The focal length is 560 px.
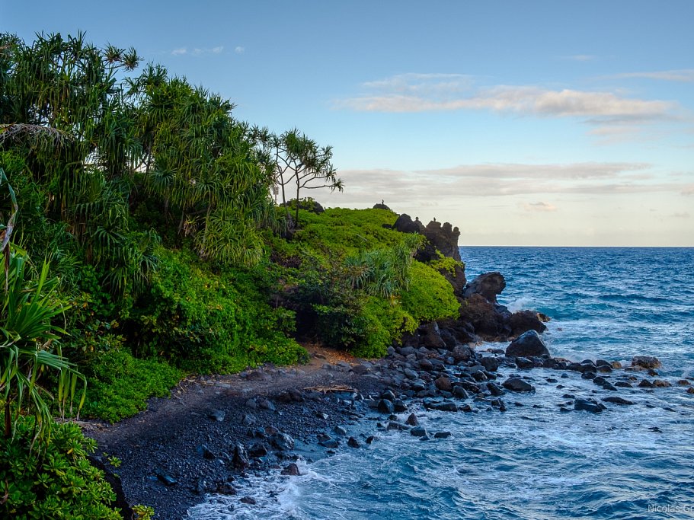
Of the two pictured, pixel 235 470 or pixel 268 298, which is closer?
pixel 235 470

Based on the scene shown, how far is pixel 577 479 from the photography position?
12437 mm

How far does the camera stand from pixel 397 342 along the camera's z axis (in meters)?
23.9

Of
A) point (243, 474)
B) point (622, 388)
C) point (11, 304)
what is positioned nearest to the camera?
point (11, 304)

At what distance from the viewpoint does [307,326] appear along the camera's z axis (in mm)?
22719

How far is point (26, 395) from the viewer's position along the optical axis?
8.16 metres

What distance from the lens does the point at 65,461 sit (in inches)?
282

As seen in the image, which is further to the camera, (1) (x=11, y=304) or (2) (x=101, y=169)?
(2) (x=101, y=169)

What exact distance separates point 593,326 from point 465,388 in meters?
20.4

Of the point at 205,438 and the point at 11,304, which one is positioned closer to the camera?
the point at 11,304

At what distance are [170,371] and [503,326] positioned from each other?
802 inches

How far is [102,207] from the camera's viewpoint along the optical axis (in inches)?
640

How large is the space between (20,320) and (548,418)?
14957 mm

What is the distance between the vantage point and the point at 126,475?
10224mm

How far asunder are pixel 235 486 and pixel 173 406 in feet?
12.9

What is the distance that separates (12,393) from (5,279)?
11.9 feet

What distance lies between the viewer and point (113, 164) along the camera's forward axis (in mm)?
20038

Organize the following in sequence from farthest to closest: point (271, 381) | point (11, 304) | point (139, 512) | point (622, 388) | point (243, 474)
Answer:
point (622, 388), point (271, 381), point (243, 474), point (139, 512), point (11, 304)

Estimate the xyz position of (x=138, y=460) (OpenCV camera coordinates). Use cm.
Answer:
(-409, 392, 1084)

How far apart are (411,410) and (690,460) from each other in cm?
709

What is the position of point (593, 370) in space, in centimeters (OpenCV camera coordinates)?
(1011, 453, 2290)

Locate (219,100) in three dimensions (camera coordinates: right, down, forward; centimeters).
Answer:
(-604, -751, 2619)

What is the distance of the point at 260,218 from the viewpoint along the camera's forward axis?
84.1ft
